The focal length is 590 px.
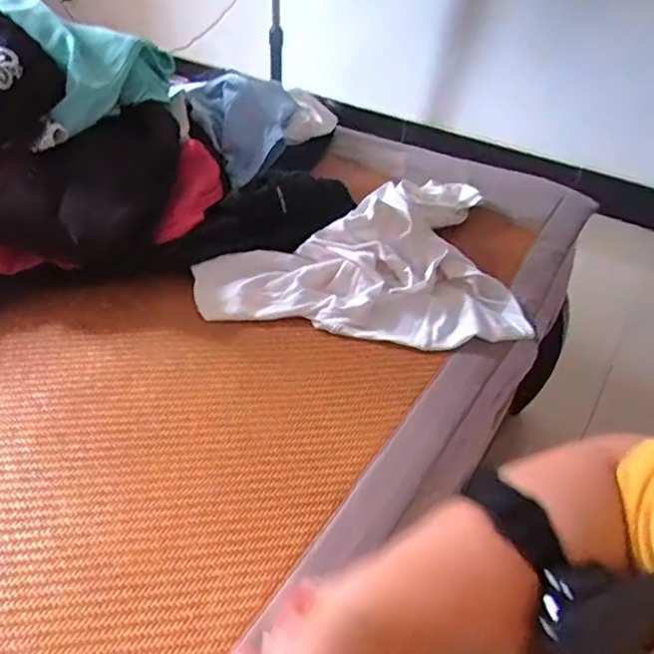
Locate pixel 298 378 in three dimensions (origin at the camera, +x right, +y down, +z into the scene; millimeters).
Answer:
(-28, 51, 580)

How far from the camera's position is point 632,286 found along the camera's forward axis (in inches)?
56.61

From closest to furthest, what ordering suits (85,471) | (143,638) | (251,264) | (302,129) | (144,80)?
(143,638)
(85,471)
(251,264)
(144,80)
(302,129)

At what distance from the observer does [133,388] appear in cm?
55.7

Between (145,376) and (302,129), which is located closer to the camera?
(145,376)

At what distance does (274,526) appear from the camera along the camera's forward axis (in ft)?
1.518

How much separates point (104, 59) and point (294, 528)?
0.659 metres

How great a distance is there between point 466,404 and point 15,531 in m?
0.406

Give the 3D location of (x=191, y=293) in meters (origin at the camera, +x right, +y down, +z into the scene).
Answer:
(-0.151, -0.037, 0.656)

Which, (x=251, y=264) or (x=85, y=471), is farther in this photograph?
(x=251, y=264)

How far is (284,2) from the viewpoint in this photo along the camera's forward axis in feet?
6.538

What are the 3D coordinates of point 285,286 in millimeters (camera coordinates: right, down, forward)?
(-46, -45, 659)

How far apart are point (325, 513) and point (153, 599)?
0.141 m

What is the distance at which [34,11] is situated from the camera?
0.742m

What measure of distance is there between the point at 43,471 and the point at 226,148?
506mm

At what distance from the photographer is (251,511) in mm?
471

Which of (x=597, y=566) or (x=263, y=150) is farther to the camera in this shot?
(x=263, y=150)

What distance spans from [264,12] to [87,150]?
1264 millimetres

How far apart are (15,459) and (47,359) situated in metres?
0.117

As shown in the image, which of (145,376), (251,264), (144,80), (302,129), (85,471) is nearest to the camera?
(85,471)

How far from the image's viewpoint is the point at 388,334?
62.7 cm

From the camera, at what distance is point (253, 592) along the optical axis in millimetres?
422

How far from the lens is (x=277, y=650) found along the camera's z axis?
0.362 metres
